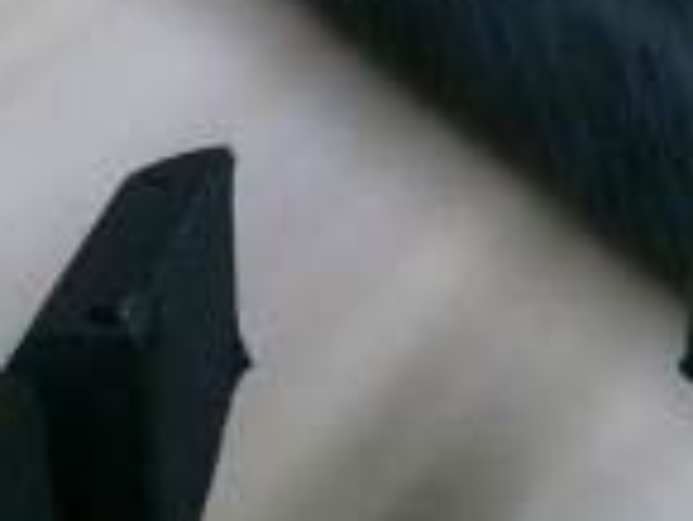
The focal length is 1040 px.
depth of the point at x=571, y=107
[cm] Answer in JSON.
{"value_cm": 14.2}
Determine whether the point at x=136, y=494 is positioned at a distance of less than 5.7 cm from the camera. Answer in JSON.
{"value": false}
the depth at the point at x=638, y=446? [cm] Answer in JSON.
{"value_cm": 14.1}
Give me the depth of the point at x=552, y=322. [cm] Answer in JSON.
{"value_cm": 14.7}
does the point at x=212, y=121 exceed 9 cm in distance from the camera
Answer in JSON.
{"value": true}
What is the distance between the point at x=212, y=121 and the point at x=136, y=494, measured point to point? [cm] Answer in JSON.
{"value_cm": 8.9}
